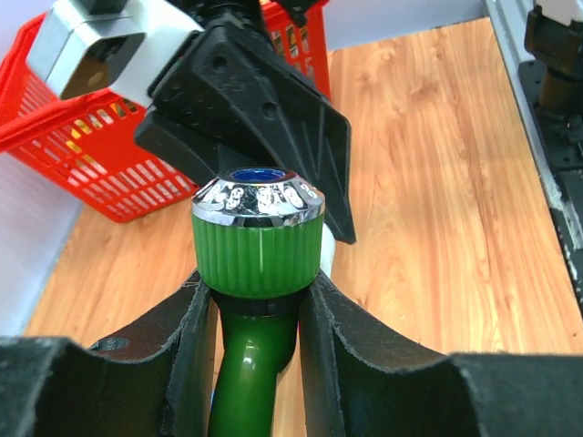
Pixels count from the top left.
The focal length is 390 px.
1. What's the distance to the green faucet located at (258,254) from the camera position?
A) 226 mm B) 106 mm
B
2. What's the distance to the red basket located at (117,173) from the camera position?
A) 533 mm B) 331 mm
A
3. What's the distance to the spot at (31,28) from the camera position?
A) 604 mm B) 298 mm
A
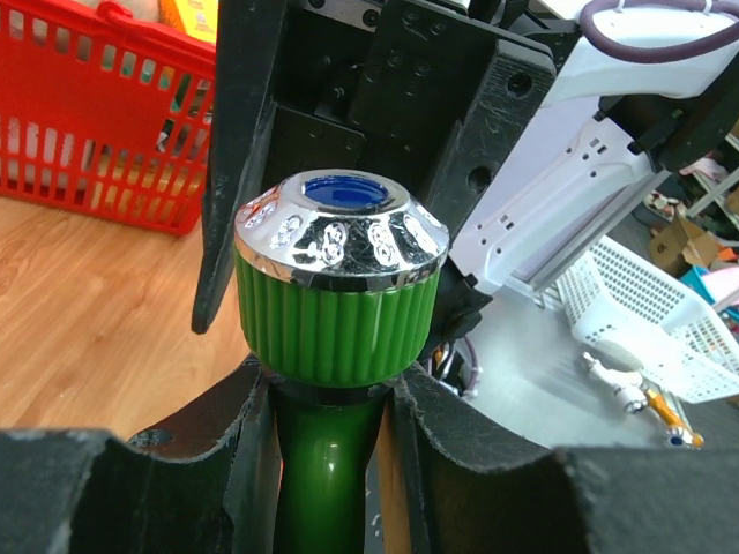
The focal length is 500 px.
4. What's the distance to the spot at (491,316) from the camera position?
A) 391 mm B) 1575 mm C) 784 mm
C
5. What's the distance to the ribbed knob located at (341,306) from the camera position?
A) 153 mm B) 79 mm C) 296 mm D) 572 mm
B
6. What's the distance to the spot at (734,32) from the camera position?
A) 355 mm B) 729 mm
A
